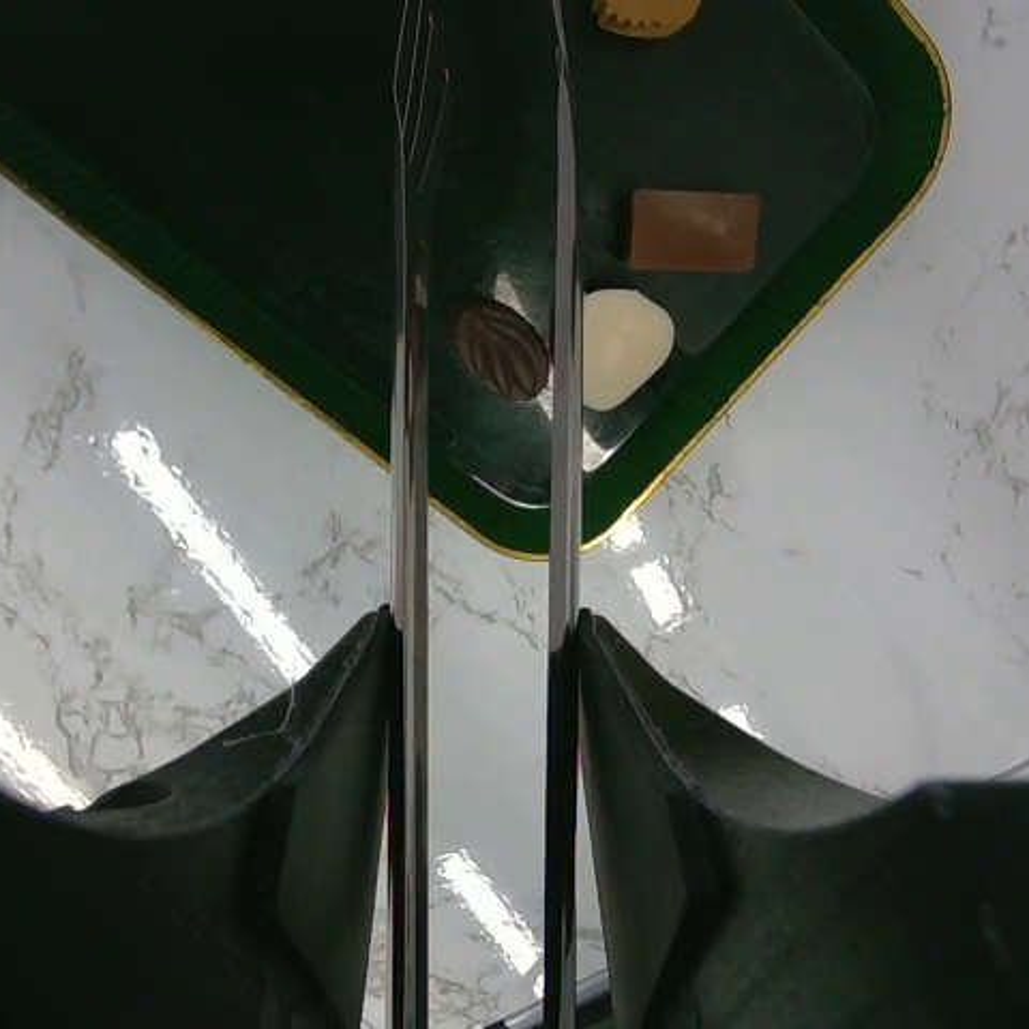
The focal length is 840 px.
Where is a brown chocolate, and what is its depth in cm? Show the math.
Location: (684, 230)
Opposite edges: (632, 228), (758, 234)
Apparent span = √((758 − 632)² + (234 − 228)²) = 126 px
Actual span ≈ 3.6 cm
Distance = focal length × actual span ÷ apparent span = 840 × 3.6 ÷ 126 = 24.0 cm
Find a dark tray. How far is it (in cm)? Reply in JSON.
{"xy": [213, 138], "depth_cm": 22.9}
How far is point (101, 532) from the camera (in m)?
0.266
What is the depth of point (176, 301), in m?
0.222
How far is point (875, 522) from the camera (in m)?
0.289
